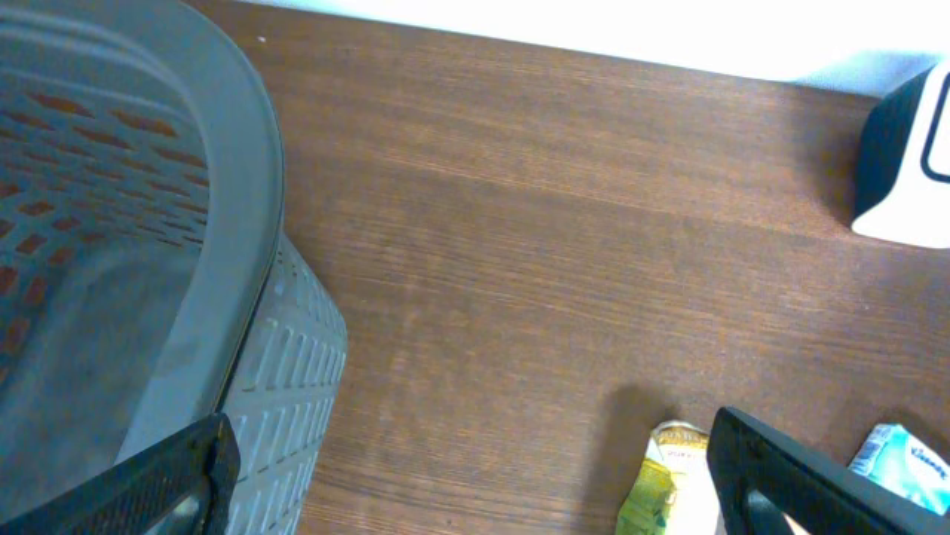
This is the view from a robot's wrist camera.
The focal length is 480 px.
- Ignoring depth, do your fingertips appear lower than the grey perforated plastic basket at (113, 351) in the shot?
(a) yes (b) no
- a
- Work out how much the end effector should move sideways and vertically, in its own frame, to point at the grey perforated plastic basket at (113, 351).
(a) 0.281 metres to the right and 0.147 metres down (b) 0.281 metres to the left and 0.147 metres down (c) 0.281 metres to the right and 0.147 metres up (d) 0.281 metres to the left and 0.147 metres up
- b
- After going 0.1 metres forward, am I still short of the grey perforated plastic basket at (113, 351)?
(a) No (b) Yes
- b
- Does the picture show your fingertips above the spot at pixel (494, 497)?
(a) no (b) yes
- b
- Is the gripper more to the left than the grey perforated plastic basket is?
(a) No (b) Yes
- a
